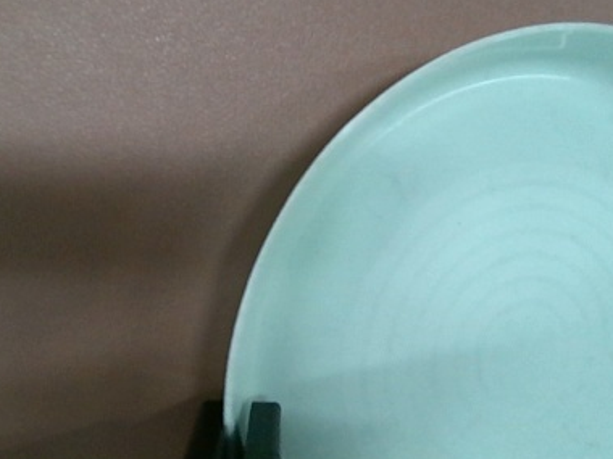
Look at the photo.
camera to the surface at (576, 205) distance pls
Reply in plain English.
Close to 7.0 in.
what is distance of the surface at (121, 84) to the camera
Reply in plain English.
That's 5.5 in.
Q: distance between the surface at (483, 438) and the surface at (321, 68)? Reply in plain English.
Straight line: 4.5 in.
